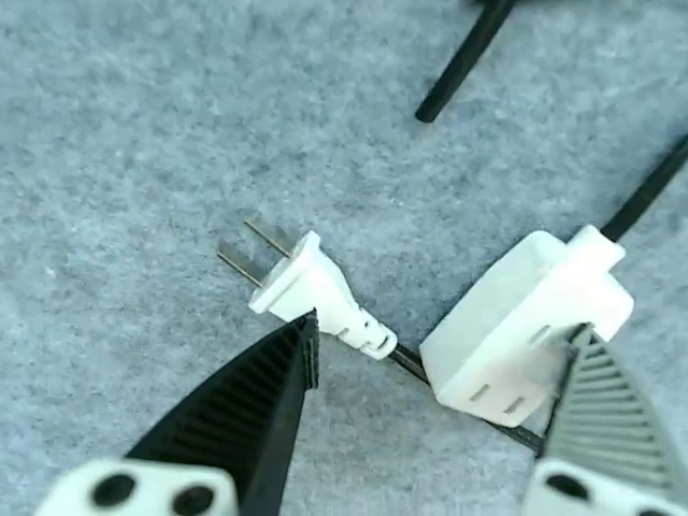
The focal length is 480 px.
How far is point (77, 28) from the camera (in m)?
0.100
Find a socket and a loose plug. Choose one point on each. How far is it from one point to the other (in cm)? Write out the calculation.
Socket: pixel (527, 324), depth ≈ 11.4 cm
Loose plug: pixel (313, 284), depth ≈ 12.4 cm
Offset in the image plane ≈ 5.2 cm
Depth offset = 12.4 − 11.4 = 1.0 cm
Total distance = √(offset in the image plane² + depth offset²) = √(5.2² + 1.0²) = 5.3 cm
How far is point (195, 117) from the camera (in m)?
0.109
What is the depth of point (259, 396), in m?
0.100
